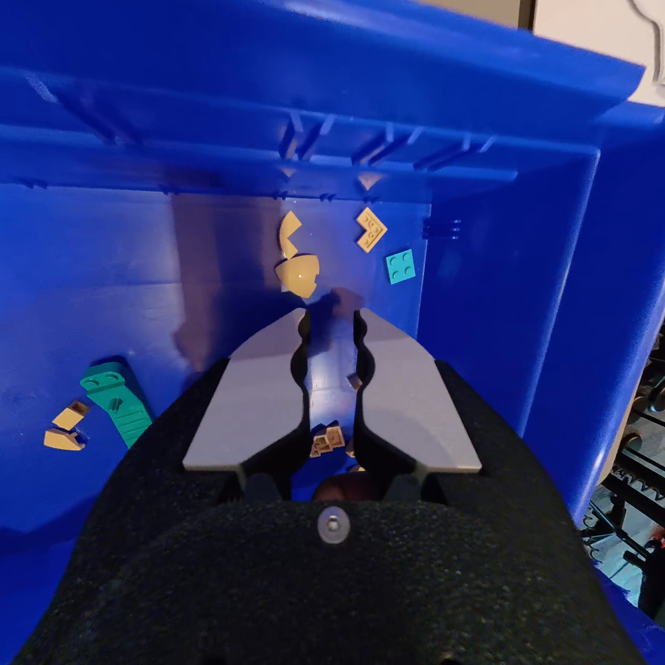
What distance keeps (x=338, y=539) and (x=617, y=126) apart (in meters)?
0.12

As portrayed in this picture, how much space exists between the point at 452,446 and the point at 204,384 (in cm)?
7.0

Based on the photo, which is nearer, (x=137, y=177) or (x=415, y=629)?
(x=415, y=629)

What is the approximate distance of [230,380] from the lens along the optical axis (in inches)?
3.35

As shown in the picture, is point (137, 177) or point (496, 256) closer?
point (137, 177)

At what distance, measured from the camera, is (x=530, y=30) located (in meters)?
0.14

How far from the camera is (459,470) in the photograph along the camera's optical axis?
0.206 feet

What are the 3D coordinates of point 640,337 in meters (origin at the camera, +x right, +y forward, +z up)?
(0.092, 0.084, -0.001)

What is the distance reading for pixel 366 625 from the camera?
0.129ft

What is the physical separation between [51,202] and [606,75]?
0.17 metres

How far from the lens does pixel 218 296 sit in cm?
14.0

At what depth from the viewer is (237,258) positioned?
5.41 inches

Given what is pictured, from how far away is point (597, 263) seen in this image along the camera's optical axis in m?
0.09

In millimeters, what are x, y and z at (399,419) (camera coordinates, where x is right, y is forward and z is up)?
(18, 74, -23)

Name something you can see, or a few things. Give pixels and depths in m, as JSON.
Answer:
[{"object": "bin", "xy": [539, 287], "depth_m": 0.108}]

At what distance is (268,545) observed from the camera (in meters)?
0.05

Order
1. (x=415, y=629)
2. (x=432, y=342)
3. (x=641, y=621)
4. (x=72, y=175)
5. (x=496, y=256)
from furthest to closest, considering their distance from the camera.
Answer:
(x=641, y=621) > (x=432, y=342) > (x=496, y=256) > (x=72, y=175) > (x=415, y=629)

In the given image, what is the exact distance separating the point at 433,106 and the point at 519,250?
7.6cm
